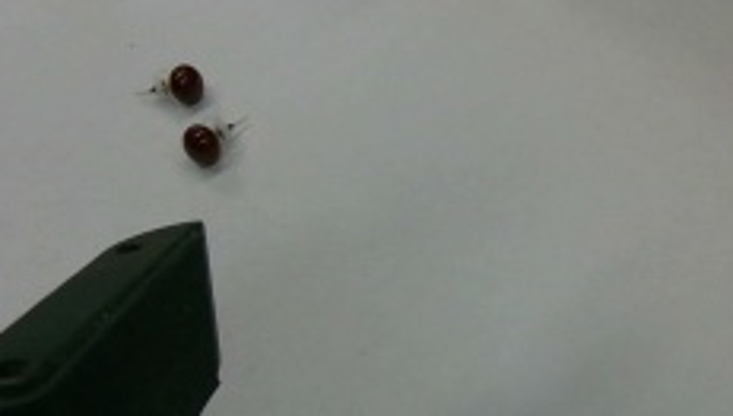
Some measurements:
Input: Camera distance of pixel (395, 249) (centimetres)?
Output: Around 17.8 centimetres.
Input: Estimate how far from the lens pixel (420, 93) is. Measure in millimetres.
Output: Around 213 millimetres.
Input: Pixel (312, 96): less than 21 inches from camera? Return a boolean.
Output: True
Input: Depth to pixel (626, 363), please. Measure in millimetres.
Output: Around 152 millimetres.
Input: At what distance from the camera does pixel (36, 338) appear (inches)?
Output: Around 2.8 inches.
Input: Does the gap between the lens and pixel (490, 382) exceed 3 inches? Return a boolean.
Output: True
